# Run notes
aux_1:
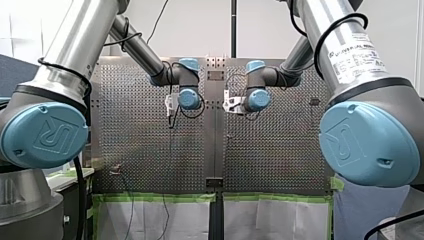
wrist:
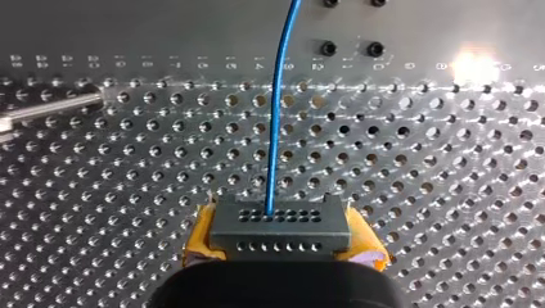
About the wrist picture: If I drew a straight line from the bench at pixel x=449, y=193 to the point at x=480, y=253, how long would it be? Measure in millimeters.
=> 54 mm
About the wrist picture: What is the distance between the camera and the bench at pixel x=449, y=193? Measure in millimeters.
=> 278 mm
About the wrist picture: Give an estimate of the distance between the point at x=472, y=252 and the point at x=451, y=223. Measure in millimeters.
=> 28 mm
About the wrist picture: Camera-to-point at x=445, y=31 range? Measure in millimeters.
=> 248 mm
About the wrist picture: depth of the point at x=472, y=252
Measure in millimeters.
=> 289 mm
